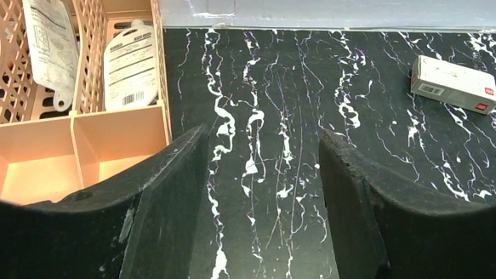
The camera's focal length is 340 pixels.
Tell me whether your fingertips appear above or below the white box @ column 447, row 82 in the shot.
Below

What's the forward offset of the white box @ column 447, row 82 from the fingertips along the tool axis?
237 mm

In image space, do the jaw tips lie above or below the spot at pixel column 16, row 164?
Above

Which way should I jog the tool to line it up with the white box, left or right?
Right

